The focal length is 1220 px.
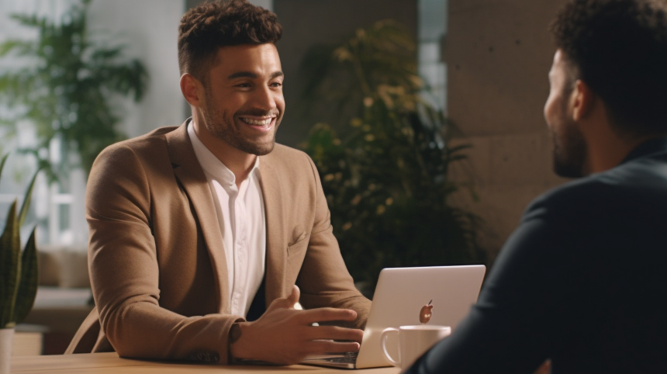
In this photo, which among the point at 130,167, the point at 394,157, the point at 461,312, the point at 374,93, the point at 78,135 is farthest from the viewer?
the point at 78,135

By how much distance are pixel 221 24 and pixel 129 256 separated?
0.63 m

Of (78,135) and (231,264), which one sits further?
(78,135)

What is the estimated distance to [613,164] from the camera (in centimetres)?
165

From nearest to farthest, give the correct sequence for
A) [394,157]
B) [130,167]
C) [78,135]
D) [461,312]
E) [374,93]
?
[461,312] < [130,167] < [394,157] < [374,93] < [78,135]

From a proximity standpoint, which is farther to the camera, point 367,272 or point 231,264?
point 367,272

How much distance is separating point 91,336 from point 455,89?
2.00 metres

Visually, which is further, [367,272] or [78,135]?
[78,135]

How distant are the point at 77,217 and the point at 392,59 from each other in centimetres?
284

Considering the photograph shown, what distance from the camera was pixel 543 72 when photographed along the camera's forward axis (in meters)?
4.00

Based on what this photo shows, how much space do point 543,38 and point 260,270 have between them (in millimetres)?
1633

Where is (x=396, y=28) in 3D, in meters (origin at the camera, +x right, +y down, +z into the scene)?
(0.41, -1.04, 7.97)

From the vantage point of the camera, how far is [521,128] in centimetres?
408

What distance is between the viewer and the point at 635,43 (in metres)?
1.60

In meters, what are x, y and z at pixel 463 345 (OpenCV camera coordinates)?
(0.16, 0.19, 1.48)

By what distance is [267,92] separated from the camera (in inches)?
111

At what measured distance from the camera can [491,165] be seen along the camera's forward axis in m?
4.20

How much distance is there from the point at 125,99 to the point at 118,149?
6476 mm

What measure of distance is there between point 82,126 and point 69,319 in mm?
1831

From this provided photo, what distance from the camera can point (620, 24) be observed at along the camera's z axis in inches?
63.1

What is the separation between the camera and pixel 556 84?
171 cm

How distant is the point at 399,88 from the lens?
7.14 m

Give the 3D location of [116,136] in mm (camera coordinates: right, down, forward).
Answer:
(-1545, -357, 8790)
